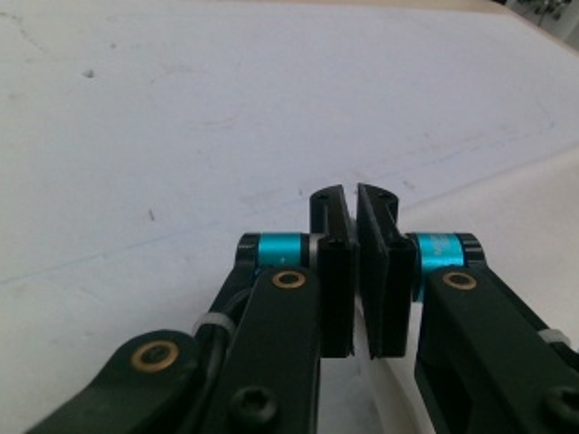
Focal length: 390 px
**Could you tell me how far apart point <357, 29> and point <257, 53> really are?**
approx. 116 mm

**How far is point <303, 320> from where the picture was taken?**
approx. 63 mm

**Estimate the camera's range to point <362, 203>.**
approx. 106 mm

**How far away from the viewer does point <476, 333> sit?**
approx. 58 mm

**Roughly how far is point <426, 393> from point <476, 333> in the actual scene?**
approx. 24 mm

